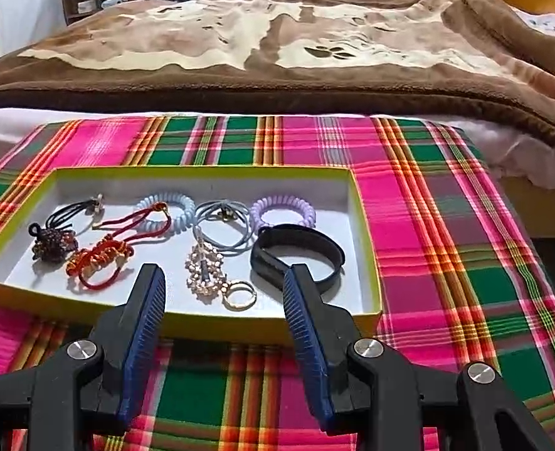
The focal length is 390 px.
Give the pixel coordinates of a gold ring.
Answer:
(240, 296)

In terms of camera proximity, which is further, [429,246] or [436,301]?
[429,246]

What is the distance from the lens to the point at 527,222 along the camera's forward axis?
66.0 cm

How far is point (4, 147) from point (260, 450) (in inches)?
25.76

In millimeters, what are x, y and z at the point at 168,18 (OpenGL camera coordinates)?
(-386, 757, -1230)

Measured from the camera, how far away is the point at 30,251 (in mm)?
280

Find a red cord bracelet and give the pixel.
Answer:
[105,257]

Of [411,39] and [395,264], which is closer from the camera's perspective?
[395,264]

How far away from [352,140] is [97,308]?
0.318 m

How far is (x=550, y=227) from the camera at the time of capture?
659mm

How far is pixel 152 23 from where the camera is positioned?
115.3 centimetres

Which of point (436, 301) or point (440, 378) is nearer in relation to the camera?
point (440, 378)

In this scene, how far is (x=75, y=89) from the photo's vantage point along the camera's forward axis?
23.29 inches

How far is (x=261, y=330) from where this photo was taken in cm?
21.7

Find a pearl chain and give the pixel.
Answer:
(206, 276)

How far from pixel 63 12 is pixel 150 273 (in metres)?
2.706

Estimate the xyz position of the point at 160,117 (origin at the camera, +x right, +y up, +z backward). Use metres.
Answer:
(-0.149, 0.138, -0.466)

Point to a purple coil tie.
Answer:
(282, 211)

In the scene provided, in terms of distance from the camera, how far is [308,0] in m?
1.533

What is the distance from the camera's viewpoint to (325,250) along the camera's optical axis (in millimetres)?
278

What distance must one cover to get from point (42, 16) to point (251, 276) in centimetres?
240.6

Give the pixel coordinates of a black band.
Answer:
(296, 257)
